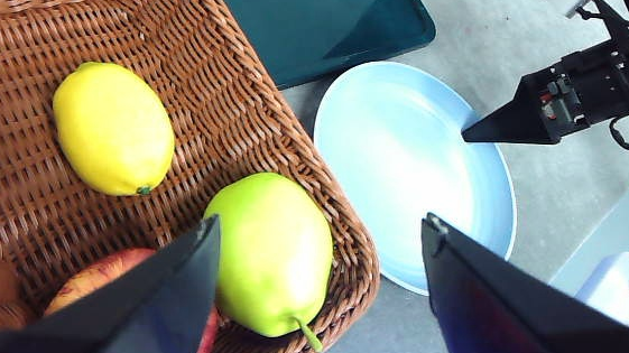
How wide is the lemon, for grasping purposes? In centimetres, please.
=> 7.3
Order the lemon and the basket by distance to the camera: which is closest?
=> lemon
